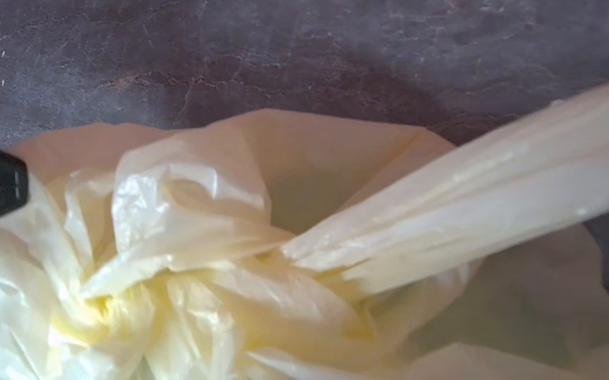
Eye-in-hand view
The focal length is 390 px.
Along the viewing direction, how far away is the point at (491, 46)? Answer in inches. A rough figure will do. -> 9 inches
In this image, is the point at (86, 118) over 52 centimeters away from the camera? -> No
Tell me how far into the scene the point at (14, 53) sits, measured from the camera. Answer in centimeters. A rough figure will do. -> 32 centimeters
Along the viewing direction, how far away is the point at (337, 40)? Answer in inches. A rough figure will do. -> 10 inches
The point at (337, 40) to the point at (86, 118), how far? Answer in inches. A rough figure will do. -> 8 inches
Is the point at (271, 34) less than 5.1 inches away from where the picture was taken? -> No
